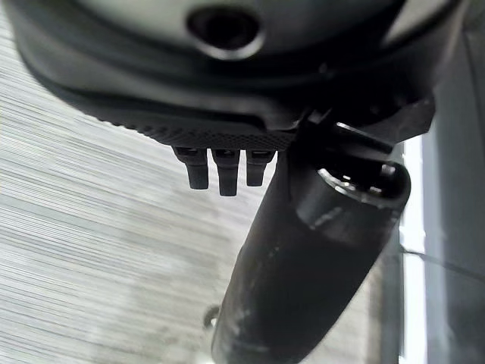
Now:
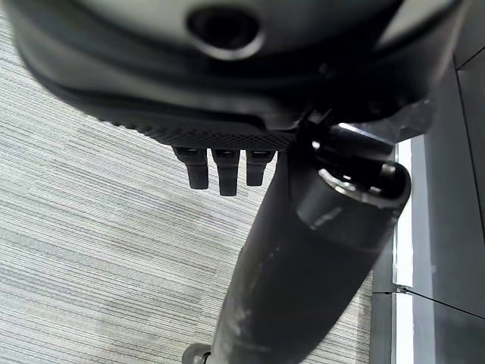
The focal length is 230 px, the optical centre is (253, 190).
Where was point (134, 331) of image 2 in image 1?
[157, 294]
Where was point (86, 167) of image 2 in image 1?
[105, 145]
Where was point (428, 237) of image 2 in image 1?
[439, 205]
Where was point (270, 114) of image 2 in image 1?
on the gripper
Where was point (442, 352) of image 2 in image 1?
[453, 313]
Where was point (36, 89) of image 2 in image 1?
hidden
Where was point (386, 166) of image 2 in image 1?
on the gripper
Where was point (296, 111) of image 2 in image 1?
on the gripper
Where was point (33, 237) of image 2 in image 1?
[61, 210]
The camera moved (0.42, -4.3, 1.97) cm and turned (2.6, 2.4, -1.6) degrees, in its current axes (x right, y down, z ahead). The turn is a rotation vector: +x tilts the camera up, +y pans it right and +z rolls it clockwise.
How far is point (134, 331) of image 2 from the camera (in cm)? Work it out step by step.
Match in image 1: (157, 294)
Lens distortion: small
With the camera's turn undone = (157, 294) rotated by (-2.6, -2.4, 1.6) degrees = (140, 306)
Shift in y = 306 - 331 = -25 px
Pixels from centre = 306 - 190 = 116 px
Depth = (focal length * move down - pixels from centre * move ahead) / shift = (230 * (-4.3) - 116 * 1.97) / (-25) = (-989 - 228.52) / (-25) = -1217.52 / (-25) = 48.7 cm
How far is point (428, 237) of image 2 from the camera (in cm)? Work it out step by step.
Match in image 1: (439, 205)
Lens distortion: small
With the camera's turn undone = (439, 205) rotated by (-2.6, -2.4, 1.6) degrees = (424, 220)
Shift in y = 220 - 237 = -17 px
Pixels from centre = 220 - 190 = 30 px
Depth = (focal length * move down - pixels from centre * move ahead) / shift = (230 * (-4.3) - 30 * 1.97) / (-17) = (-989 - 59.1) / (-17) = -1048.1 / (-17) = 61.7 cm
